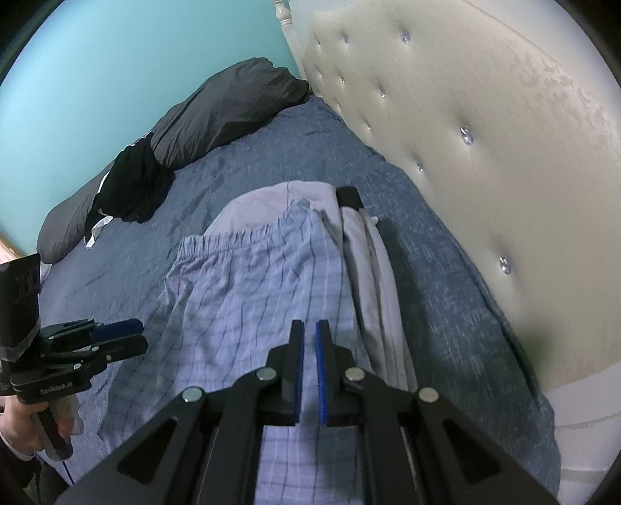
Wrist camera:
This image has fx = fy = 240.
From where this photo was taken, how far away is the dark grey pillow @ (225, 113)? Roughly is fine. Reply in plain English.
=> The camera sees the dark grey pillow @ (225, 113) at a depth of 66 cm.
Between the black garment @ (132, 187) and the lavender garment @ (264, 202), what's closest to the camera? Reply in plain English.
=> In the depth comparison of the black garment @ (132, 187) and the lavender garment @ (264, 202), the closer one is the lavender garment.
What is the distance between the camera and pixel (365, 75)? Roughly is fine. Reply in plain English.
=> From where the picture was taken, pixel (365, 75) is about 30 cm away.
Between pixel (365, 75) and the black garment @ (132, 187), what's the distance? Roughly is fine. Reply in plain English.
=> Pixel (365, 75) and the black garment @ (132, 187) sit about 91 cm from each other.
